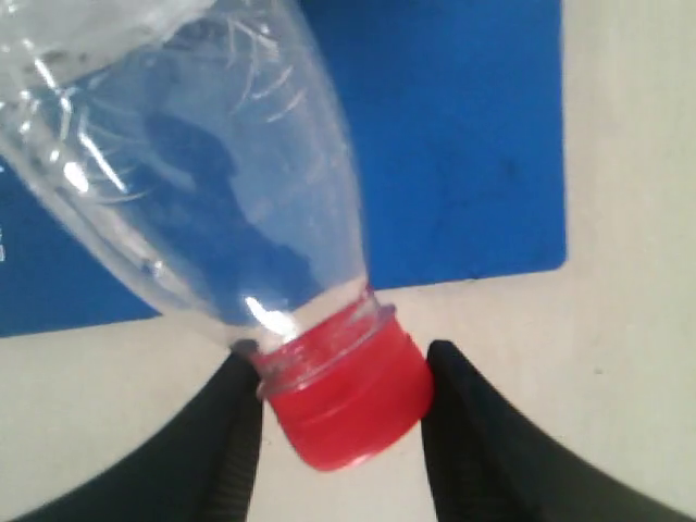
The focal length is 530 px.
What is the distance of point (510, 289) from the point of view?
0.18 meters

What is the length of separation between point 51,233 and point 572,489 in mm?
140

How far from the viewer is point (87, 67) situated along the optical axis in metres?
0.14

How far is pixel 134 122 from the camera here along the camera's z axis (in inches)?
5.26

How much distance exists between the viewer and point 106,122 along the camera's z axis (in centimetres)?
13.4

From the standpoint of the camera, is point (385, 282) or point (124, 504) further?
point (385, 282)

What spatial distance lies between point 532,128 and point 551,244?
0.04 metres

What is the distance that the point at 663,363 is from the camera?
0.602 ft

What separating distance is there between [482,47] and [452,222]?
0.05 metres

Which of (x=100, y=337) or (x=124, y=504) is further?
(x=100, y=337)

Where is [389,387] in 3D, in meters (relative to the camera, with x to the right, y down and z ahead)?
(0.008, 0.027, 0.097)

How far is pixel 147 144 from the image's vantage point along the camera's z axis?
0.436 ft

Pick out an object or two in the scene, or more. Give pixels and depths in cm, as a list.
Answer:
- cap [348, 405]: 9.3 cm
- binder [457, 140]: 16.1 cm

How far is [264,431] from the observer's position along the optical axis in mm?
171

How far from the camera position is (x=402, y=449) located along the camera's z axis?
17.6 centimetres

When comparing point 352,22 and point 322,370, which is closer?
point 322,370

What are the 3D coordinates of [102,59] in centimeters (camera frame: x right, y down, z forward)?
(-6.2, -4.5, 13.7)

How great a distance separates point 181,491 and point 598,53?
17.5cm
